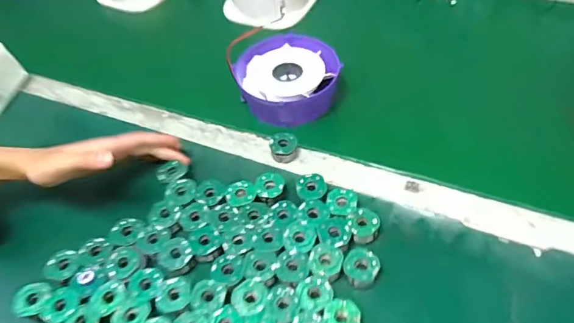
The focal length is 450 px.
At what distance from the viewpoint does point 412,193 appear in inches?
18.84

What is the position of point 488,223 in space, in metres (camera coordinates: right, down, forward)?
(0.200, 0.061, 0.447)

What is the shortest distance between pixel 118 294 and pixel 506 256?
1.181ft

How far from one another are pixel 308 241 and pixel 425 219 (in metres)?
0.119

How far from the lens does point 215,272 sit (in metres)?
0.419

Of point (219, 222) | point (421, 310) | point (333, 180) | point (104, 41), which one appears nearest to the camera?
point (421, 310)

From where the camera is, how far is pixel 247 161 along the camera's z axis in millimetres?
527

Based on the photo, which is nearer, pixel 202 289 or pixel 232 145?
pixel 202 289

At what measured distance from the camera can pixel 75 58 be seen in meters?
1.124

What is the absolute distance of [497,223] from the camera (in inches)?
17.58

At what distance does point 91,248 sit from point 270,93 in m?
0.269

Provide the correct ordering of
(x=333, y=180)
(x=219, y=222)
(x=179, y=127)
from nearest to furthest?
(x=219, y=222)
(x=333, y=180)
(x=179, y=127)

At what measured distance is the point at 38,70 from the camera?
107.9cm

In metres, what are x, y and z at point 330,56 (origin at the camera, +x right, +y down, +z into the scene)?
(0.056, -0.133, 0.576)

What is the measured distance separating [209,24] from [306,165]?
47.7 centimetres

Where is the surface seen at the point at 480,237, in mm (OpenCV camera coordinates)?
(186, 73, 433)

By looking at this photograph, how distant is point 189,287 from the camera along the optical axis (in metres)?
0.413

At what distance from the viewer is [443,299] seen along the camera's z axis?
0.399m

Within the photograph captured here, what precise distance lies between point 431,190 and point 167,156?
0.289 metres

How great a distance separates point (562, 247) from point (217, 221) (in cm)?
33.1

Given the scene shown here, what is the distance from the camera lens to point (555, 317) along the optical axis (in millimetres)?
382

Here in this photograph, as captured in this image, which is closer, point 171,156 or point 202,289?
point 202,289

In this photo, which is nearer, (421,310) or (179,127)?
(421,310)
